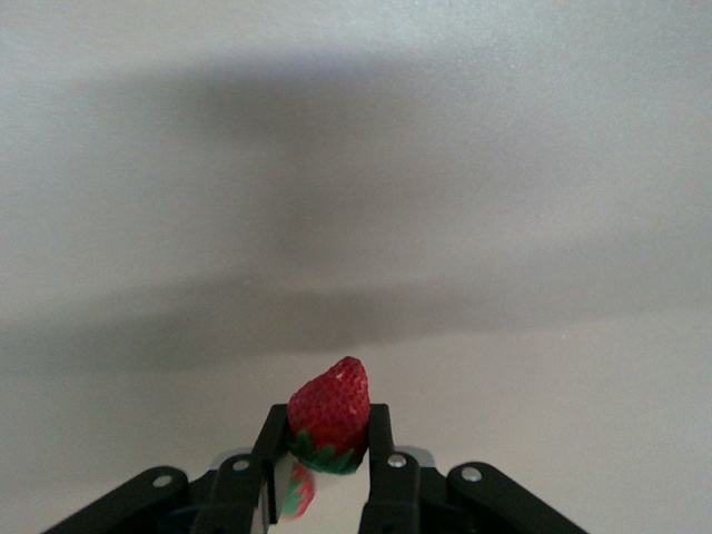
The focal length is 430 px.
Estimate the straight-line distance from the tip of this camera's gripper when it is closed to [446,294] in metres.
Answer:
0.093

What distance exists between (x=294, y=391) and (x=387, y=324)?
2.78 inches

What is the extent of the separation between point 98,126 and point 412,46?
0.138 m

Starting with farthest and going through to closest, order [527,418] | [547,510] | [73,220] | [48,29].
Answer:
[527,418]
[73,220]
[48,29]
[547,510]

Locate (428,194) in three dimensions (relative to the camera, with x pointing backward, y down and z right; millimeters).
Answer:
(-199, -34, 32)

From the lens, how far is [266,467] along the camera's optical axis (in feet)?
0.399

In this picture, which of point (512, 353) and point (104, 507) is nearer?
point (104, 507)

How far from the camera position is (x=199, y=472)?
11.05 inches

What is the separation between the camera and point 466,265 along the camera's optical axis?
215 mm

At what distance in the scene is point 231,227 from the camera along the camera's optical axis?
0.678 ft

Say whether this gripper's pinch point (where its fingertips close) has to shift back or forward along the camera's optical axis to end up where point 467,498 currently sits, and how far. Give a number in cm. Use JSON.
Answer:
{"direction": "back", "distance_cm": 6.2}

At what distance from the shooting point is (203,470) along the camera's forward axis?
0.920 ft

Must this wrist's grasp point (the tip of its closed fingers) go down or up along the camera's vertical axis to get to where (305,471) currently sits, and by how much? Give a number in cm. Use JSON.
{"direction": "down", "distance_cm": 7.1}

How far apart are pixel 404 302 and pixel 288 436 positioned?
100mm

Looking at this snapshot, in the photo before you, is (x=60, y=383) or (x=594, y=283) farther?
(x=60, y=383)

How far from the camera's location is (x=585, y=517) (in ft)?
0.988

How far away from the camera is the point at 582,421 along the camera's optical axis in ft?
0.855

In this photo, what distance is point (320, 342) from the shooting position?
0.236m

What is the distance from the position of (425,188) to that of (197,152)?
0.340 feet

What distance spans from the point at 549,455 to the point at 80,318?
29.0 cm

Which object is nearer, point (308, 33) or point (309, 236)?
point (308, 33)

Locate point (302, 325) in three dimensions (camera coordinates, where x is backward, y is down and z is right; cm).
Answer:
(-23.1, 3.0, -3.0)

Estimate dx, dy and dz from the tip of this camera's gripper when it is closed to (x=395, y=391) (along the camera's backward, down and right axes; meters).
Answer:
(-0.087, 0.012, 0.032)

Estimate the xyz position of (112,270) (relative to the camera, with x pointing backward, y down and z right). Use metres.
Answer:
(-0.217, 0.001, -0.125)

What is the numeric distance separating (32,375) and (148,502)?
0.202 m

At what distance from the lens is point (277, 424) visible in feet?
0.468

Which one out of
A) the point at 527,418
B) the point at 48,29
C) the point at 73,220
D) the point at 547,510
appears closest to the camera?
the point at 547,510
